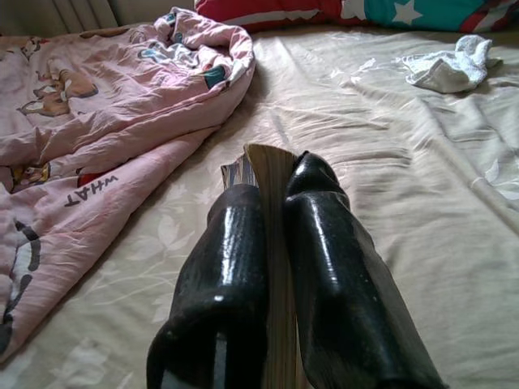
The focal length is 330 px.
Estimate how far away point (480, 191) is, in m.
0.367
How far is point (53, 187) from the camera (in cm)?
43.4
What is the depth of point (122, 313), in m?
0.305
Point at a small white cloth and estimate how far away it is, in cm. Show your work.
Position in the image: (446, 72)
Edge pixels: (410, 83), (487, 56)
Size in the image = sqrt((487 - 410)^2 + (83 - 56)^2) = 82 px
Real size ≈ 14.9 cm
Depth = focal length * real size / size in the image = 330 * 14.9 / 82 = 60.0 cm
